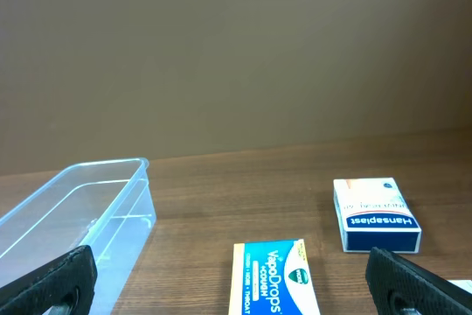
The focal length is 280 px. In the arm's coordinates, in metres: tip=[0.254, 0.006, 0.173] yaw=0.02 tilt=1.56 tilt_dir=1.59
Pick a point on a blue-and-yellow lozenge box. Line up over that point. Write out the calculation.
Blue-and-yellow lozenge box: at (271, 276)
Going straight down, the gripper lands: below the picture
Offset right in the picture ≈ 0.013 m
Offset up in the picture ≈ 0.131 m
Picture right, in the arm's axes = (cos(yaw), sin(yaw)) = (cos(0.02), sin(0.02)) = (1.000, 0.020)
Picture up, in the arm's axes = (-sin(yaw), cos(yaw)) = (-0.020, 1.000)
Move = offset right × picture right + offset up × picture up = 0.013 × (1.000, 0.020) + 0.131 × (-0.020, 1.000) = (0.010, 0.131) m
New position = tip + move = (0.254, 0.006) + (0.010, 0.131) = (0.264, 0.137) m
Length of the move = √(0.010² + 0.131²) = 0.131 m
Lined up before moving (within 0.02 m)? 0.131 ≥ 0.02, so no
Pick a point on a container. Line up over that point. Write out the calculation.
Container: at (90, 208)
Going straight down, the gripper lands: below the picture
Offset right in the picture ≈ -0.255 m
Offset up in the picture ≈ 0.291 m
Picture right, in the arm's axes = (cos(yaw), sin(yaw)) = (cos(0.02), sin(0.02)) = (1.000, 0.020)
Picture up, in the arm's axes = (-sin(yaw), cos(yaw)) = (-0.020, 1.000)
Move = offset right × picture right + offset up × picture up = -0.255 × (1.000, 0.020) + 0.291 × (-0.020, 1.000) = (-0.261, 0.286) m
New position = tip + move = (0.254, 0.006) + (-0.261, 0.286) = (-0.007, 0.292) m
Length of the move = √((-0.261)² + 0.286²) = 0.387 m
Lined up before moving (within 0.02 m)? 0.387 ≥ 0.02, so no
